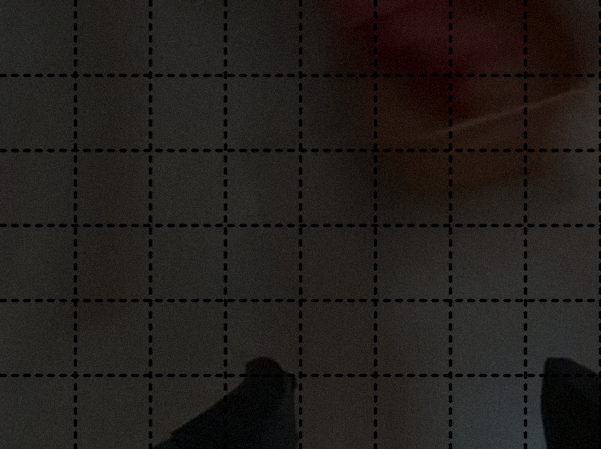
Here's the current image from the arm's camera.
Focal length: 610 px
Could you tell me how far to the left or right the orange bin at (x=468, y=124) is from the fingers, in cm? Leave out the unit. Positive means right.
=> +4.9
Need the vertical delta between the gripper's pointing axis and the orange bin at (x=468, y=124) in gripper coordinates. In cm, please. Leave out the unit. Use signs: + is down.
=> -2.3
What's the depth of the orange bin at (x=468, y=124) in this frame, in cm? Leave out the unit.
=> 31.8
